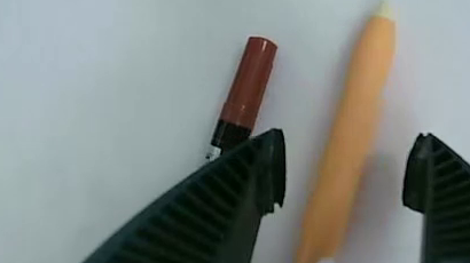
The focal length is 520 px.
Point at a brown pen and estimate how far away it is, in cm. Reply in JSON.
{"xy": [244, 84], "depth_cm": 15.6}
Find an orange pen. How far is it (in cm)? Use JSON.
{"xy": [358, 97], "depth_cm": 15.0}
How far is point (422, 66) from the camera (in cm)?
15.3
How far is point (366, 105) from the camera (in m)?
0.149
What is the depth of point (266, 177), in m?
0.121
